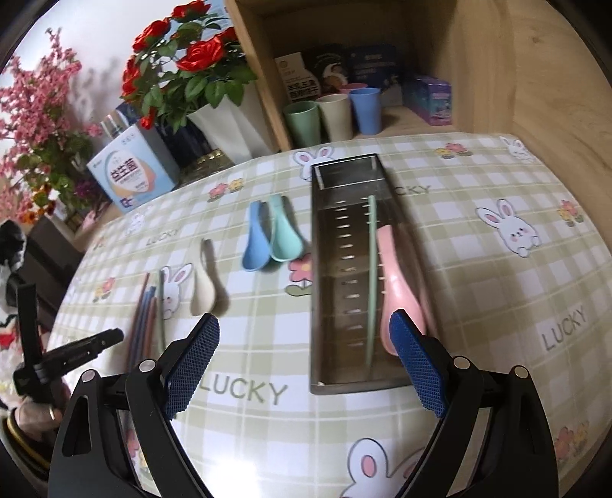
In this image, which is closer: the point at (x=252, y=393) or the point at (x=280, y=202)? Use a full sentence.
Between the point at (x=252, y=393) and the point at (x=280, y=202), the one closer to the camera is the point at (x=252, y=393).
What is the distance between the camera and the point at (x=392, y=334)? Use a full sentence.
The depth at the point at (x=392, y=334) is 4.2 inches.
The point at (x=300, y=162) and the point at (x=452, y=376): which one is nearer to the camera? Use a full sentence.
When the point at (x=300, y=162) and the point at (x=452, y=376) are compared by distance to the camera, the closer is the point at (x=452, y=376).
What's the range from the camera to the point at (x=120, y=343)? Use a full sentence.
The point at (x=120, y=343) appears at a camera distance of 10.0 inches.
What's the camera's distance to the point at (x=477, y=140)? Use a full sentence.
Measured from the camera, the point at (x=477, y=140) is 13.5 inches away.
